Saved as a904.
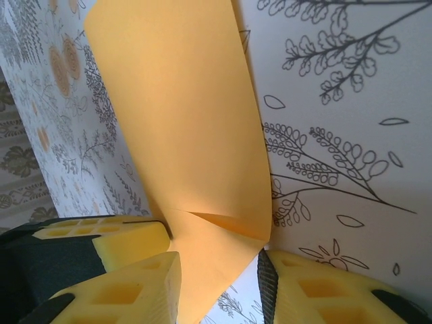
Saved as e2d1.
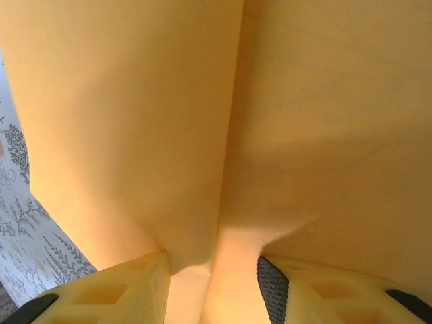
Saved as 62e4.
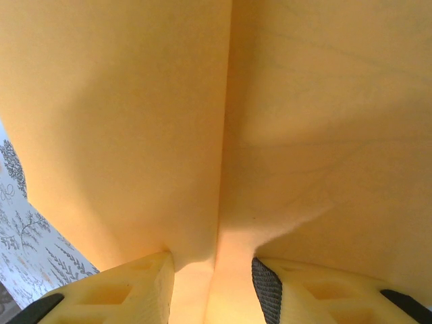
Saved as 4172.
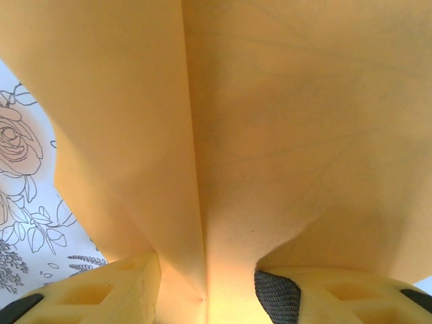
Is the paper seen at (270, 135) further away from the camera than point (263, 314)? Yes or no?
No

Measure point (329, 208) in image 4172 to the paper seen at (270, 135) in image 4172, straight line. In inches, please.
1.0 inches

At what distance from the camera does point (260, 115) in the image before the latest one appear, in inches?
2.6 inches

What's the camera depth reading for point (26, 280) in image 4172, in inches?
4.3 inches

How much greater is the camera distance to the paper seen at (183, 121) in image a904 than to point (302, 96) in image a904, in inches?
1.4 inches

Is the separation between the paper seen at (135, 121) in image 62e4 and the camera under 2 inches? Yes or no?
No

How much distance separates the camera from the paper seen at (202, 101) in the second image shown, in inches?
3.0 inches

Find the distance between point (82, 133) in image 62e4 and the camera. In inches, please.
3.5 inches

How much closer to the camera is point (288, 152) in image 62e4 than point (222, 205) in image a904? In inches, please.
1.4 inches

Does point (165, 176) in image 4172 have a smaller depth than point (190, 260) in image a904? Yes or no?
Yes

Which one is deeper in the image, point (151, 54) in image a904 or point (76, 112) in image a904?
Point (76, 112) in image a904

